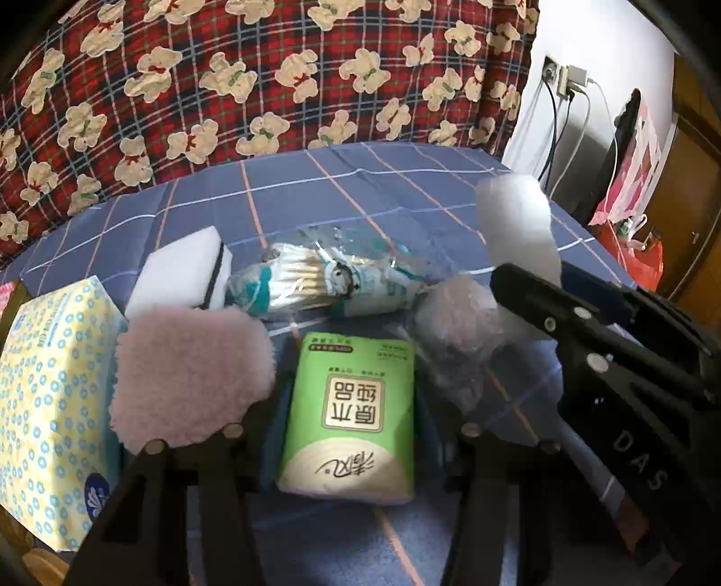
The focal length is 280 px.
> What's the distance to the spot at (483, 221) from the camera position?
(a) 38.4cm
(b) 12.0cm
(c) 26.0cm
(d) 17.7cm
b
> Which one is more distant from the lens: the spot at (180, 233) or the spot at (382, 151)?
(a) the spot at (382, 151)
(b) the spot at (180, 233)
a
> Measure the straight-line distance from the spot at (206, 318) to the spot at (302, 372).
(a) 10.6cm
(b) 2.3cm
(c) 4.9cm
c
> How far apart, point to point, are the spot at (310, 410) and the spot at (483, 221)?
(a) 11.6cm
(b) 17.0cm
a
> Let me know the depth of the spot at (206, 318).
(a) 5.3cm
(b) 2.6cm
(c) 10.9cm
c
> So how far away from us is the spot at (302, 372) in this picture?
(a) 3.7cm
(b) 6.3cm
(c) 10.6cm
(d) 2.2cm
c
> Give me the depth of the spot at (310, 410).
(a) 16.5cm
(b) 9.5cm
b
